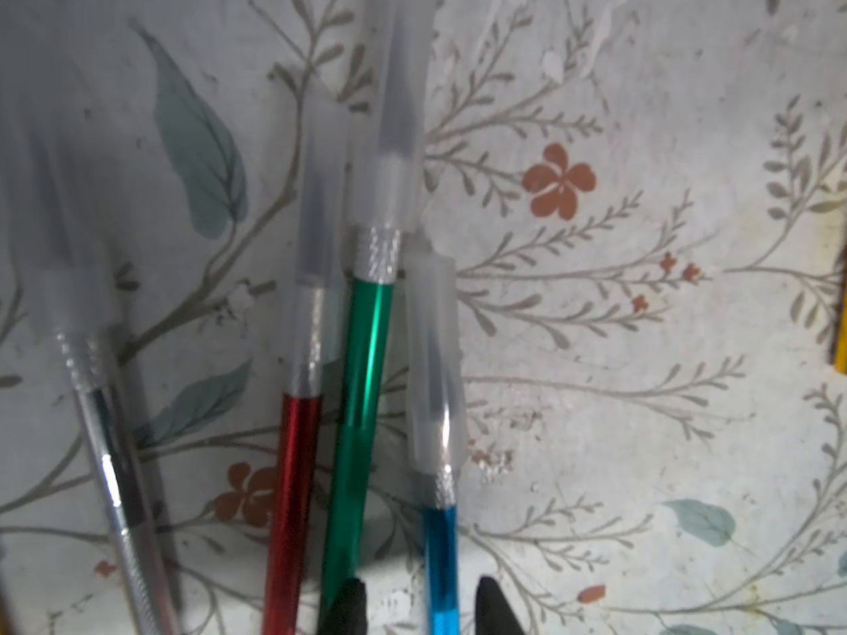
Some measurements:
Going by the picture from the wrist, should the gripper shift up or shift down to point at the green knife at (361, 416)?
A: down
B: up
B: up
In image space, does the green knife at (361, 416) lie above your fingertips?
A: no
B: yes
B: yes
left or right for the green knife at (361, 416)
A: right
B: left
B: left
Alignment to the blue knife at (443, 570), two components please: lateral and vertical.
right: 0.6 centimeters, then up: 0.1 centimeters
